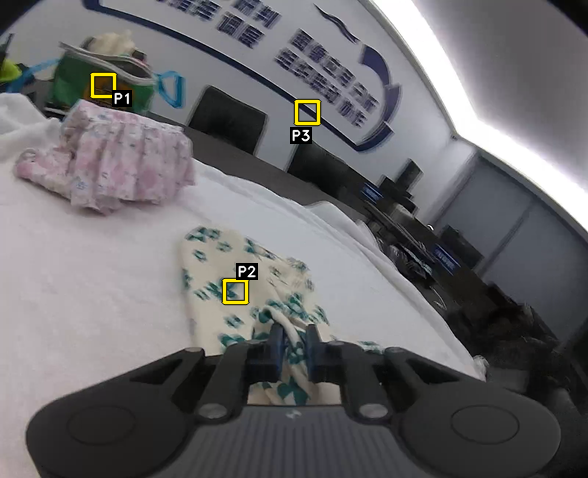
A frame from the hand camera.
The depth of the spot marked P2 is 26.6 cm.
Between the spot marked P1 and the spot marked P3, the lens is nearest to the spot marked P1.
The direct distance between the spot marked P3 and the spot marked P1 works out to 259.3 cm.
